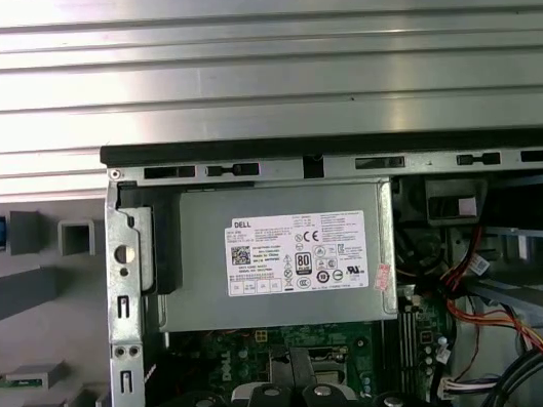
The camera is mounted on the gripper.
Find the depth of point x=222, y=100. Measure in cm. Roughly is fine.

Roughly 38 cm from the viewpoint.

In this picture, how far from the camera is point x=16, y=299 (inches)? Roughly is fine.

I'd estimate 12 in.

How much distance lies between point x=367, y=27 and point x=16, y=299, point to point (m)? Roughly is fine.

Around 0.39 m.

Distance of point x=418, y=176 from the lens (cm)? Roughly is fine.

Around 23 cm.

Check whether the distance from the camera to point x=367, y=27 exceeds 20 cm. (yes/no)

Yes.

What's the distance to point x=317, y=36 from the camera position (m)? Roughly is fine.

Around 0.39 m.

